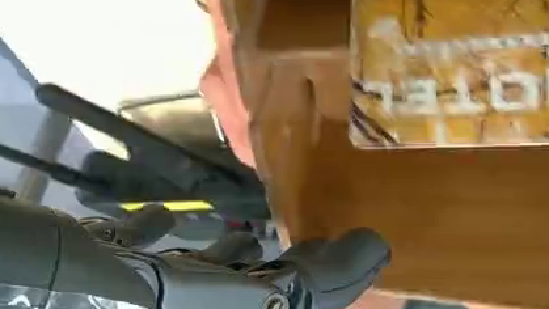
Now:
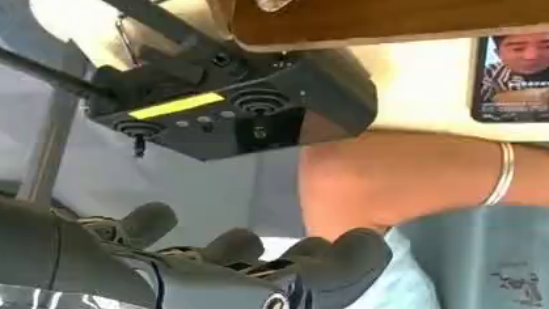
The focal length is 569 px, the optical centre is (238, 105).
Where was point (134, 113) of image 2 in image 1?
[124, 205]
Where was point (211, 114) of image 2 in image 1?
[199, 214]
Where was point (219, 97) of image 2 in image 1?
[208, 205]
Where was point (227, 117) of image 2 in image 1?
[214, 217]
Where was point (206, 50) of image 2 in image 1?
[199, 167]
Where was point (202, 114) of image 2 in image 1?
[190, 213]
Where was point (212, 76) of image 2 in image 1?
[203, 188]
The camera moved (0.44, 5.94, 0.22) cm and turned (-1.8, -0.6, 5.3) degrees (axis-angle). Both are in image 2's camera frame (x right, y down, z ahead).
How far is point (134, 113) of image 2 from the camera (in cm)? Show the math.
In image 1: (124, 205)
Lens distortion: small
With the camera's turn undone = (124, 205) rotated by (1.8, 0.6, -5.3) degrees = (140, 196)
Disparity in y = 196 − 113 = 83 px
Pixels from centre = 196 − 105 = 91 px
Depth = (focal length × move down − pixels from centre × move ahead) ÷ disparity = (569 × 5.94 − 91 × 0.22) ÷ 83 = (3379.86 − 20.02) ÷ 83 = 3359.84 ÷ 83 = 40.5 cm
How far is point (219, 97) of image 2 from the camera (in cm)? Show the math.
In image 1: (208, 205)
Lens distortion: small
With the camera's turn undone = (208, 205) rotated by (1.8, 0.6, -5.3) degrees = (223, 189)
Disparity in y = 189 − 97 = 92 px
Pixels from centre = 189 − 105 = 84 px
Depth = (focal length × move down − pixels from centre × move ahead) ÷ disparity = (569 × 5.94 − 84 × 0.22) ÷ 92 = (3379.86 − 18.48) ÷ 92 = 3361.38 ÷ 92 = 36.5 cm
